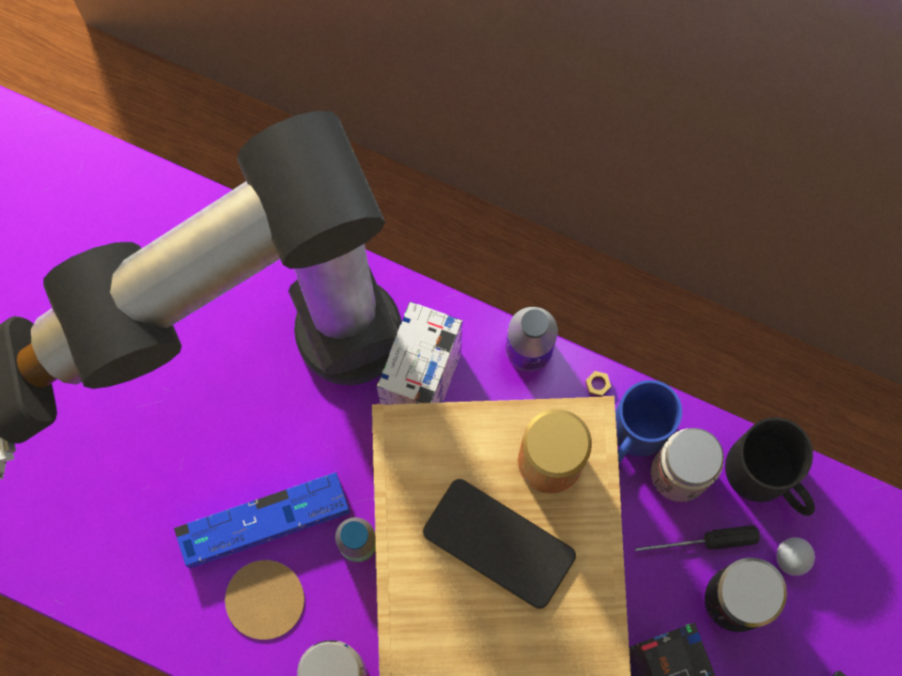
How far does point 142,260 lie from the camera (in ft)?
5.083

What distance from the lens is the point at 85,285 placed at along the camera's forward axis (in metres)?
1.560

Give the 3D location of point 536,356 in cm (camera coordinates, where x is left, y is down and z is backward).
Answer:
(-9.5, 2.0, -196.8)

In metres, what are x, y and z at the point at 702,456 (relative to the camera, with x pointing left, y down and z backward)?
(-0.270, 0.128, -1.899)

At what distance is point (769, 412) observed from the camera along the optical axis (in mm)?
2831

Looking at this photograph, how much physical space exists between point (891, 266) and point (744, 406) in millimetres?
529

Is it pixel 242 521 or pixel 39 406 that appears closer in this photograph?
pixel 39 406

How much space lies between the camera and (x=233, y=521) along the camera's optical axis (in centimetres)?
197.8

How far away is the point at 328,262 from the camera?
1609 mm

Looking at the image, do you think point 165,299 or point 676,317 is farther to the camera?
point 676,317

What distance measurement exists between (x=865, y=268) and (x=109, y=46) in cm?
132.7

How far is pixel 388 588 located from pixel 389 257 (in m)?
1.187

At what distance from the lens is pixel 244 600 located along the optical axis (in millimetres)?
1992

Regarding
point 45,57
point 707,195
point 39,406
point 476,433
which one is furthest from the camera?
point 45,57

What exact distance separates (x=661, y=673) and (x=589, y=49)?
77.0 cm

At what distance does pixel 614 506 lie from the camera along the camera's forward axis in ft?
5.839

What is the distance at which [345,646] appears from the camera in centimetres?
187.8
